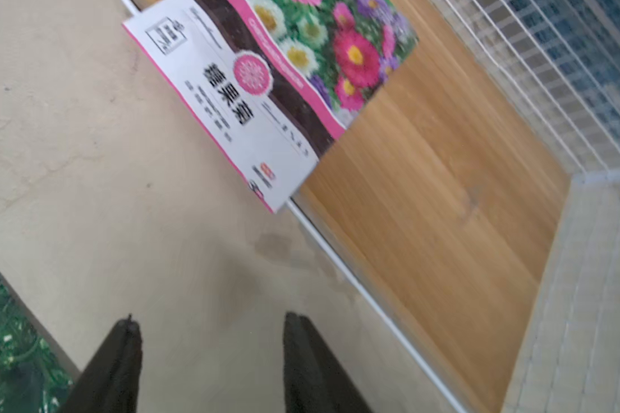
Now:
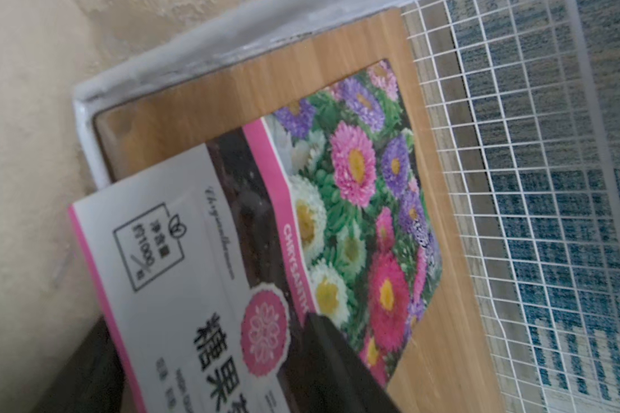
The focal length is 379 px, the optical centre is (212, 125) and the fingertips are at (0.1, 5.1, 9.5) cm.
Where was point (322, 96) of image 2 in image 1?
out of view
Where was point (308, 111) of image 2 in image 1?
out of view
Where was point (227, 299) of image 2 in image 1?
[220, 57]
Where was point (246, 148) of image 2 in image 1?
out of view
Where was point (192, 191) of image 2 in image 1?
[182, 9]
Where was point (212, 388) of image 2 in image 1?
[222, 96]
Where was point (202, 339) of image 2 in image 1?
[208, 74]
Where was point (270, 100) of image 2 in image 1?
out of view
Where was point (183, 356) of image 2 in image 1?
[200, 80]
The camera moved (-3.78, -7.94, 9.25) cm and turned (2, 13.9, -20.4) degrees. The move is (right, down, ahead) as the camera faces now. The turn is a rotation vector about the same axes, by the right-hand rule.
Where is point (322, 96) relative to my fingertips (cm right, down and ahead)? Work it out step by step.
Match in image 1: out of view, so can't triangulate
Depth by eye ~ 15.3 cm
Right of the camera = (x - centre x) * depth / focal length = (322 - 212) * 15.3 / 379 = 4.4 cm
Down from the camera = (y - centre y) * depth / focal length = (96 - 125) * 15.3 / 379 = -1.2 cm
Offset = (right, down, depth) - fingertips = (4.4, -1.2, 15.3) - (0.1, 5.1, 9.5) = (4.3, -6.3, 5.8) cm
Between the fingers? no
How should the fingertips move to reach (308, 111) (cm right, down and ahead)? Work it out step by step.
Match in image 1: out of view, so can't triangulate
Depth by eye ~ 14.6 cm
Right of the camera = (x - centre x) * depth / focal length = (308 - 212) * 14.6 / 379 = 3.7 cm
Down from the camera = (y - centre y) * depth / focal length = (111 - 125) * 14.6 / 379 = -0.5 cm
Offset = (right, down, depth) - fingertips = (3.7, -0.5, 14.6) - (0.1, 5.1, 9.5) = (3.6, -5.6, 5.1) cm
Between the fingers? no
